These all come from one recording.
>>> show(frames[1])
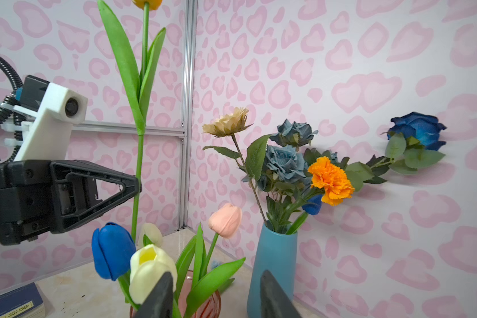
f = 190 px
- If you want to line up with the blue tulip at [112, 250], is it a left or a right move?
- I'm going with left.
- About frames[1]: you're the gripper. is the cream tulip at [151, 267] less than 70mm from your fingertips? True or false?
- true
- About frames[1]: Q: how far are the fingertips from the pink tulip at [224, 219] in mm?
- My estimate: 145mm.
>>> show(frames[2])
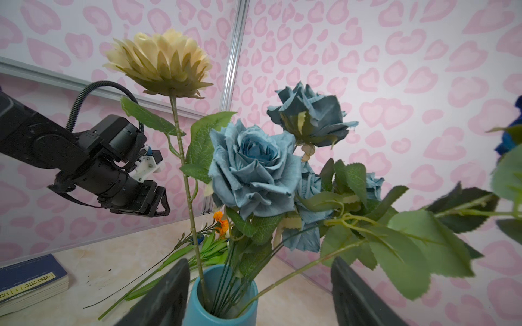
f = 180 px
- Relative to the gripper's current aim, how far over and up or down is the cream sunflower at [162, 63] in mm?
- 94mm to the left and 90mm up in the tool frame.
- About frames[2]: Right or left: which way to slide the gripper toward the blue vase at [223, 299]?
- left
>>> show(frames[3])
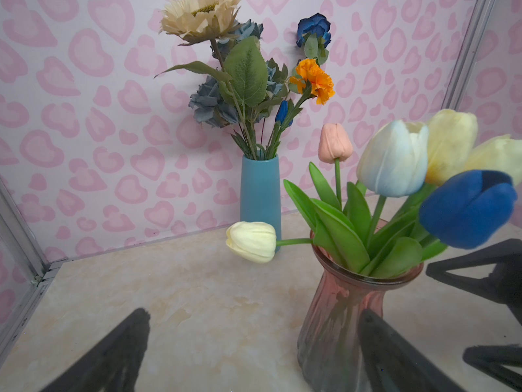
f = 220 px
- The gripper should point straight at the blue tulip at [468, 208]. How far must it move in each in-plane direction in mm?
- Correction is 123mm to the right and 27mm up.
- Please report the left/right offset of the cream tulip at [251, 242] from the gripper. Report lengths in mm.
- Best guess: 3mm to the right.
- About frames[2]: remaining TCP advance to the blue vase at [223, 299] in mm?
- Looks like 61mm.
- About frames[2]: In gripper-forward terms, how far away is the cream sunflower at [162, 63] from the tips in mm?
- 143mm in the pointing direction.
